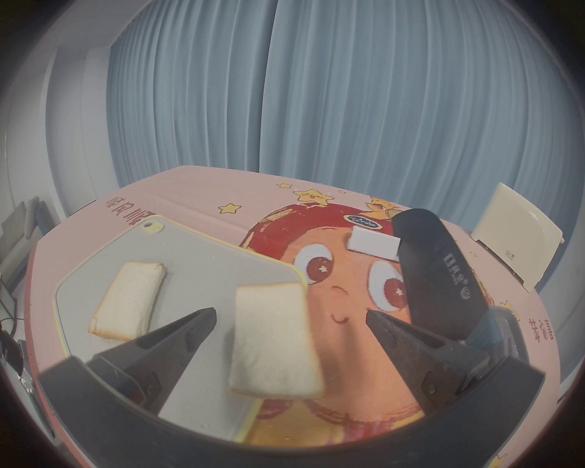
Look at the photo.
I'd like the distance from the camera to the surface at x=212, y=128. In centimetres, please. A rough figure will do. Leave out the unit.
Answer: 91
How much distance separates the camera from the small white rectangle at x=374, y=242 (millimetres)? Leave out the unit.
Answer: 172
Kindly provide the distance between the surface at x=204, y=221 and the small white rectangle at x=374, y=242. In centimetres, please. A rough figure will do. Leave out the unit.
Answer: 22
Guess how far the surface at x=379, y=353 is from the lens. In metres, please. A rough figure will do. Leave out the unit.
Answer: 0.09
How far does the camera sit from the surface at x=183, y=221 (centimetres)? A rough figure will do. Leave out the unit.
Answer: 20
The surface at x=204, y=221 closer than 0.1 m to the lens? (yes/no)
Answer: no
